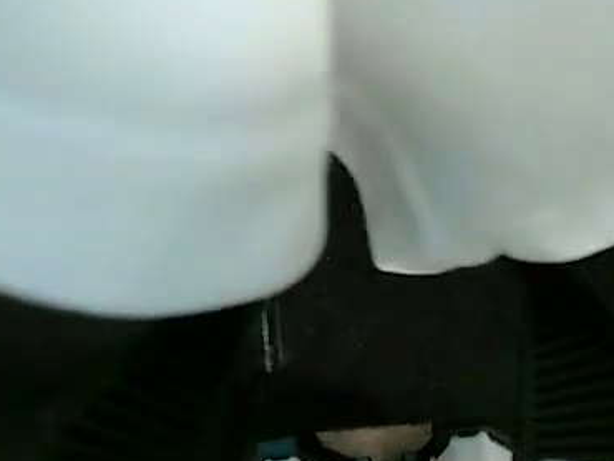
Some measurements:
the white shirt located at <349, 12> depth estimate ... 12.0 centimeters.
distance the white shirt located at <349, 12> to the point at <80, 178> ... 5.7 centimeters.
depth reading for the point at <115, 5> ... 11.7 centimeters.
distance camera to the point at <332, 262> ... 15.4 centimeters.
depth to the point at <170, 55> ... 12.2 centimeters.
